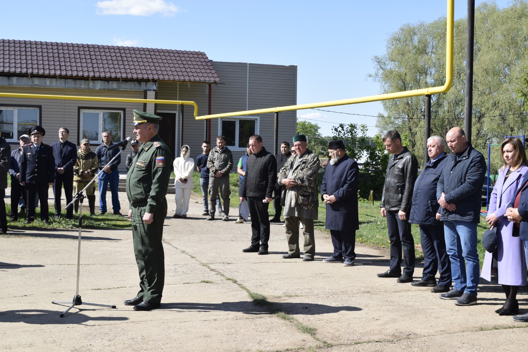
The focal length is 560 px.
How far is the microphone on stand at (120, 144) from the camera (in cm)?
618.0
